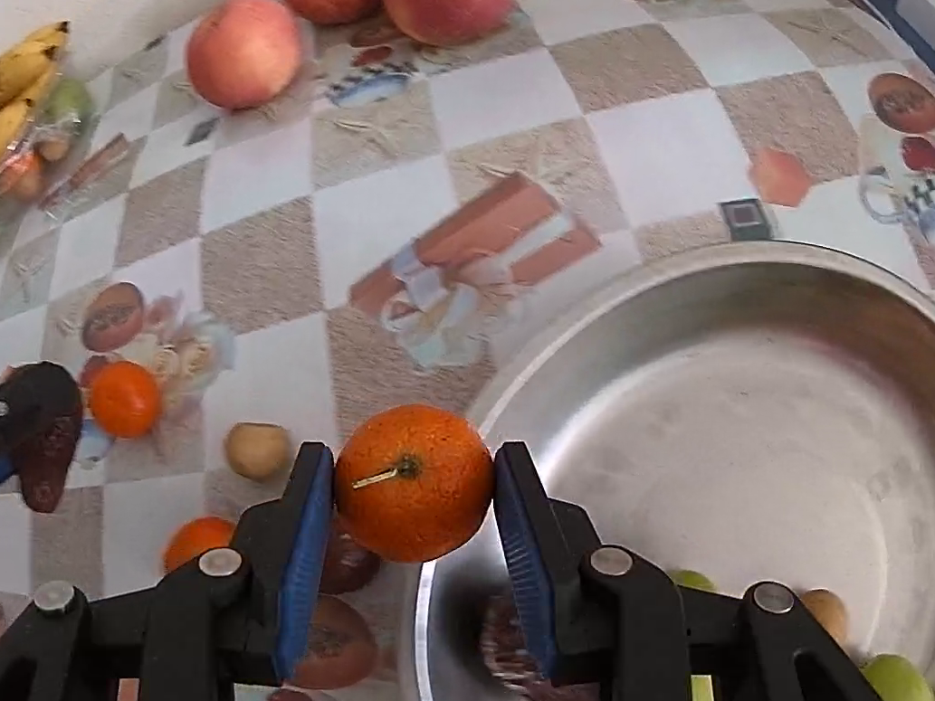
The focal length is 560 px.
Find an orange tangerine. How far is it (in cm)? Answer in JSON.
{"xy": [413, 482], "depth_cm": 11.3}
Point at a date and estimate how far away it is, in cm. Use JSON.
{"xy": [51, 459], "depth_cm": 16.1}
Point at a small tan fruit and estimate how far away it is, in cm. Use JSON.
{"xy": [257, 450], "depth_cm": 21.0}
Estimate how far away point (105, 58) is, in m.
0.428
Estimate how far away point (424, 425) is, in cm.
12.1
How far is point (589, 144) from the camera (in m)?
0.234
